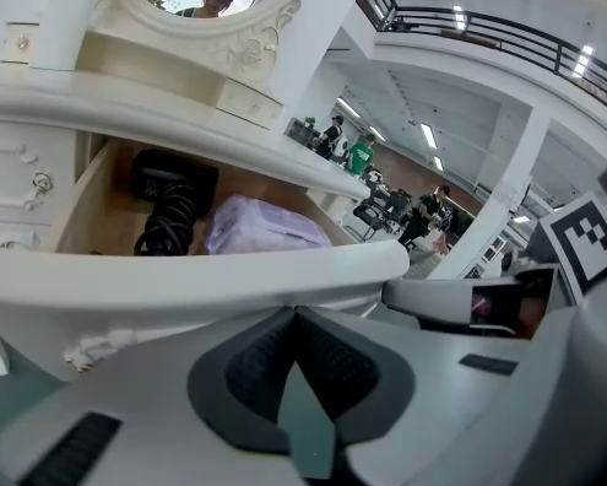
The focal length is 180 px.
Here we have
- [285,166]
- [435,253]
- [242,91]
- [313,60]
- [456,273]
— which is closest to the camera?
[285,166]

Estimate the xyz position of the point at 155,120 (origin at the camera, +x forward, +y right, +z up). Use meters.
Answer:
(0.108, -0.128, 0.100)

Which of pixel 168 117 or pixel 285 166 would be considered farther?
pixel 285 166

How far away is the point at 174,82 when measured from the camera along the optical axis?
0.255 m

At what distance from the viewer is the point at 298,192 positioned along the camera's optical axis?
0.329 m

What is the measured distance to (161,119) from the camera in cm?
11.1

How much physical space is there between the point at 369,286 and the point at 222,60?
595mm

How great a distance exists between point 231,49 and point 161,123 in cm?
44.5

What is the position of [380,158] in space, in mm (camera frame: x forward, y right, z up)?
(5003, 2392, 2482)

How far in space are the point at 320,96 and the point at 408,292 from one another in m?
4.369

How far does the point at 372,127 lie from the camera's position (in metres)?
4.257

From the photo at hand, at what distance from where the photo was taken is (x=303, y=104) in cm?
314.3

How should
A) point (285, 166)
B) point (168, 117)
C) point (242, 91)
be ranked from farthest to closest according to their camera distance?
point (242, 91), point (285, 166), point (168, 117)

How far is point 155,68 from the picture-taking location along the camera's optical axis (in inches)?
8.23

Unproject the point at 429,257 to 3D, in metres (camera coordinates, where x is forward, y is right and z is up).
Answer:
(1.960, 1.468, -0.205)

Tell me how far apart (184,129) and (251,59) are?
45.6 cm

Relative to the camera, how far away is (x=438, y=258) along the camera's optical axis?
6.178 ft

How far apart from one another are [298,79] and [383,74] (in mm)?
3212

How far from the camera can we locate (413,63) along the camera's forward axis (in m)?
1.465

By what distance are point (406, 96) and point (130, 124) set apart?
427.5 cm

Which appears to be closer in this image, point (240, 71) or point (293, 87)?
point (240, 71)

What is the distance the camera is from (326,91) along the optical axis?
3.137m

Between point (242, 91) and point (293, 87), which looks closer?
point (242, 91)
